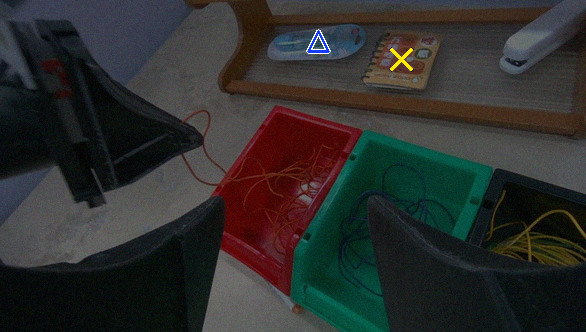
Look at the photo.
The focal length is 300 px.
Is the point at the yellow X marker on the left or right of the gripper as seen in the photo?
right

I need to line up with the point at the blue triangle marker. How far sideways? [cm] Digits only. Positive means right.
+3.4

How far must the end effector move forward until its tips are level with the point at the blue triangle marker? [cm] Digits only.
38.6

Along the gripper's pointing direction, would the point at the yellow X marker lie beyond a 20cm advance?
Yes.

